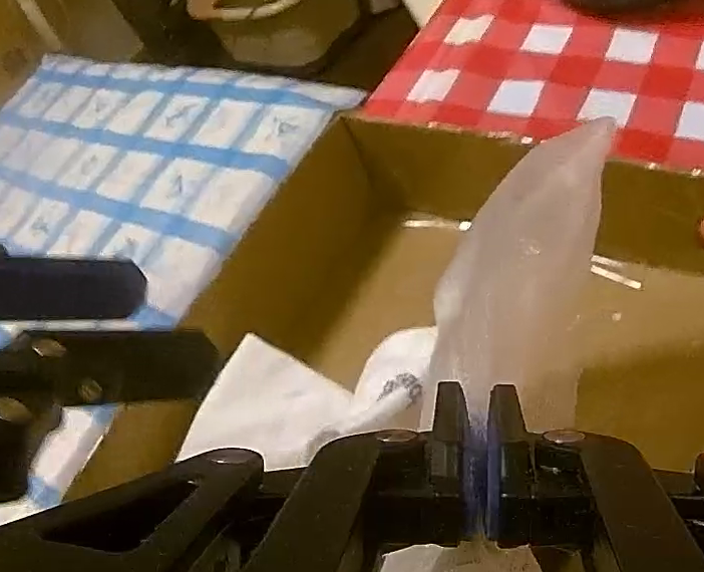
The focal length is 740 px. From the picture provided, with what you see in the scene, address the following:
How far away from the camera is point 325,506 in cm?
8.1

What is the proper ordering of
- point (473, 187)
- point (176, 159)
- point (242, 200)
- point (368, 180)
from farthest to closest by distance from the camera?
point (176, 159) > point (242, 200) > point (368, 180) > point (473, 187)

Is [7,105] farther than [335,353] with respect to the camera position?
Yes

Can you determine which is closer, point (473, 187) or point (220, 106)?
point (473, 187)

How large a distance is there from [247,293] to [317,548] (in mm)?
255

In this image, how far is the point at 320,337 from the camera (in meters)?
0.351

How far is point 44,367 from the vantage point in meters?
0.145

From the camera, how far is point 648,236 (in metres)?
0.295

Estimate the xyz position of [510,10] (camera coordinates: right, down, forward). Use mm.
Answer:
(100, -178, 456)

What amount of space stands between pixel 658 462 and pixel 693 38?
0.855 ft

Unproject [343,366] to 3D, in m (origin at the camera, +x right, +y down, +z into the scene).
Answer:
(-0.004, 0.036, 0.339)

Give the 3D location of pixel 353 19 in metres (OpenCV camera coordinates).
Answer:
(-0.008, -0.672, 1.829)

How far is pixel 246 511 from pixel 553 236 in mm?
105

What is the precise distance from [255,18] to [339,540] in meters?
1.734

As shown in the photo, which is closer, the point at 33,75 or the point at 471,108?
the point at 471,108

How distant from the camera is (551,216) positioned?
16.9 cm

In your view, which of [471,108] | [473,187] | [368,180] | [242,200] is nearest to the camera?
[473,187]

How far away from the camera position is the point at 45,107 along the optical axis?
127.6cm

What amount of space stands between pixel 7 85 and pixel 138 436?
131.7 cm

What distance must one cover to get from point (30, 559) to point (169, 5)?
2.053m

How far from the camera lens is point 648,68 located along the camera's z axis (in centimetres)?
38.5

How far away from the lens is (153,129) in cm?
106.3

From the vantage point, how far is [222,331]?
313mm
